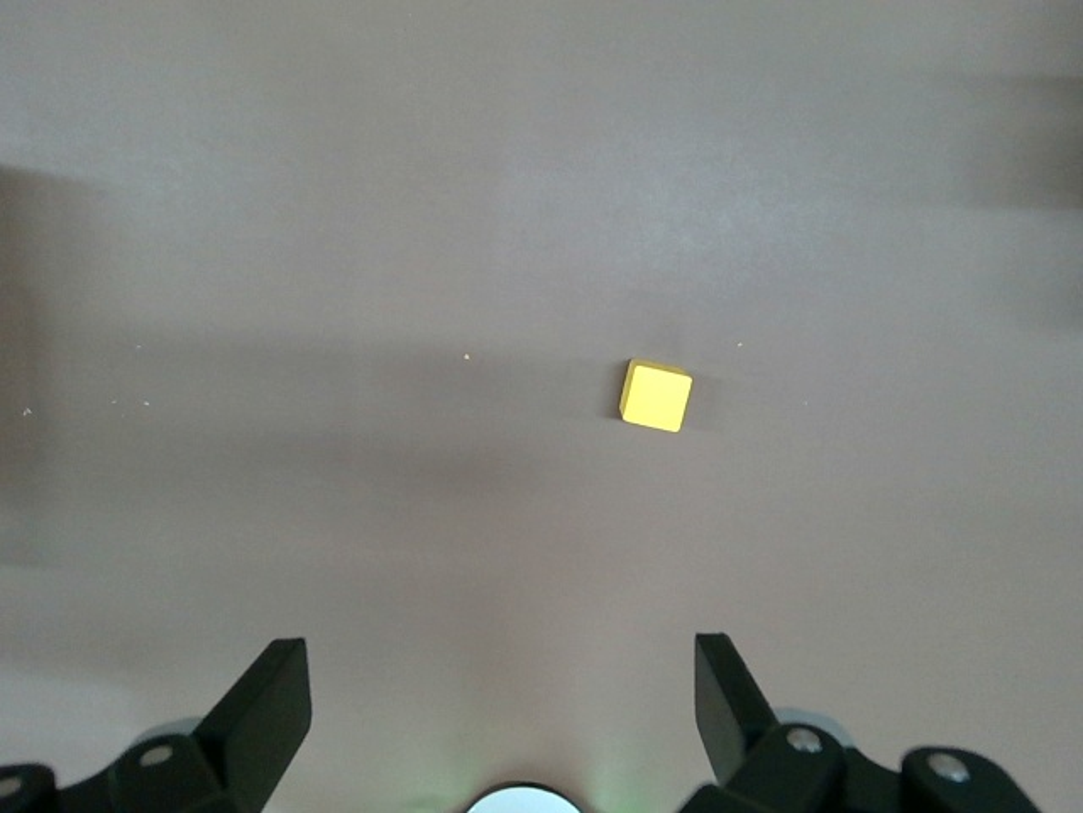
For a 100 millimeters opening, is the yellow block at (655, 388) narrow enough? Yes or no?

Yes.

